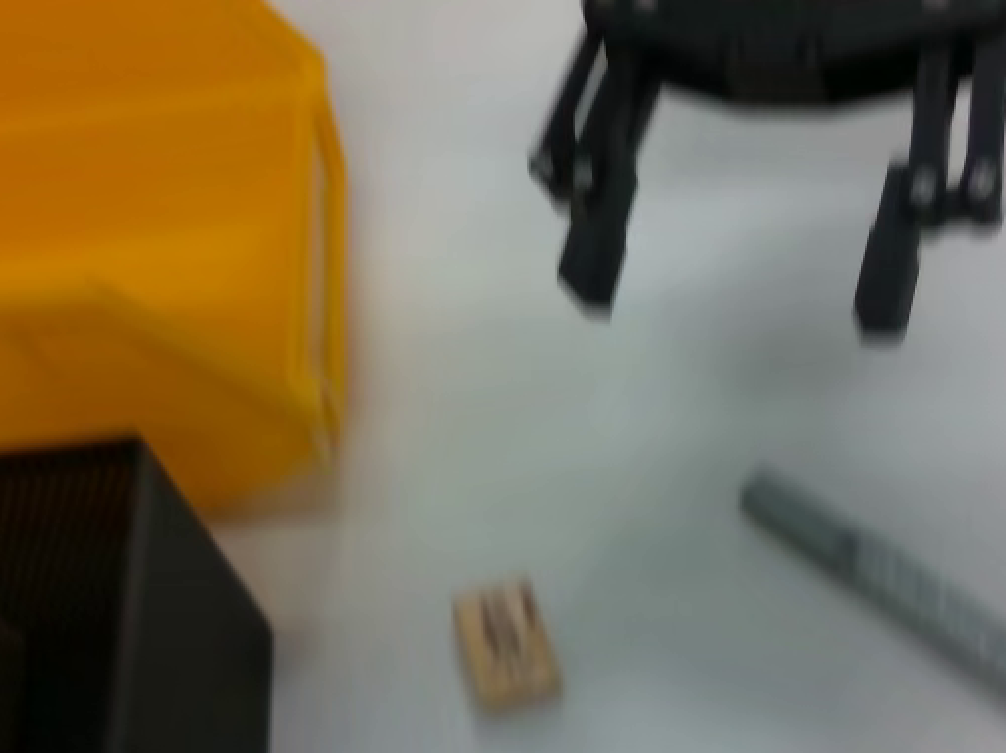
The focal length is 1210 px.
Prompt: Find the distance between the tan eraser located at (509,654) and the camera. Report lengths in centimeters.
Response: About 30.9 cm

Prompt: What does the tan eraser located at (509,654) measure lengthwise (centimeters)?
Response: About 3.2 cm

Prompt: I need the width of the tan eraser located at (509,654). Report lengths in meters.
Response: About 0.021 m

